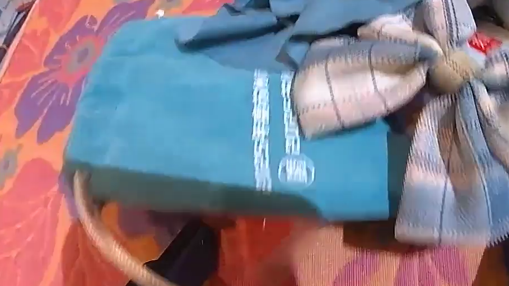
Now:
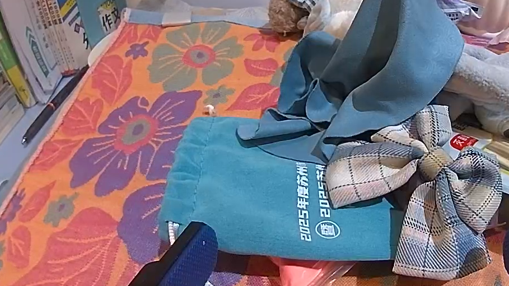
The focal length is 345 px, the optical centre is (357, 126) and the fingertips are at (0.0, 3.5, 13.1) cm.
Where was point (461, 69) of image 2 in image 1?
out of view
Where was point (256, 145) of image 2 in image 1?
[199, 50]
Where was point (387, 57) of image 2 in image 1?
out of view
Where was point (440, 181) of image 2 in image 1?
[464, 99]
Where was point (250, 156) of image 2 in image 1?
[191, 67]
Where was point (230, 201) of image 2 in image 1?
[159, 134]
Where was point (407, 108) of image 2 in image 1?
out of view
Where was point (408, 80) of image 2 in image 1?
out of view
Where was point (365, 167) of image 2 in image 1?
[351, 76]
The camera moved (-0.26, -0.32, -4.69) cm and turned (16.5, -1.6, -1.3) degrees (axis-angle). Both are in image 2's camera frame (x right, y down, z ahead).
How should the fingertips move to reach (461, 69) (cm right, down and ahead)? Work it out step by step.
Same point in image 1: out of view, so can't triangulate
Depth ≈ 15.4 cm
Right of the camera ≈ 4.8 cm
Down from the camera ≈ -2.7 cm
From the fingertips = (right, down, depth) - fingertips = (4.8, -2.7, 15.4) - (0.0, 3.5, 13.1) = (4.8, -6.2, 2.3) cm
Between the fingers? no
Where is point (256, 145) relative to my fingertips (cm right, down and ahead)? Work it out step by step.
Same point in image 1: (199, 50)
Lens distortion: too large to triangulate
Depth ≈ 16.2 cm
Right of the camera ≈ -4.9 cm
Down from the camera ≈ 0.9 cm
From the fingertips = (right, down, depth) - fingertips = (-4.9, 0.9, 16.2) - (0.0, 3.5, 13.1) = (-4.9, -2.6, 3.1) cm
Between the fingers? no
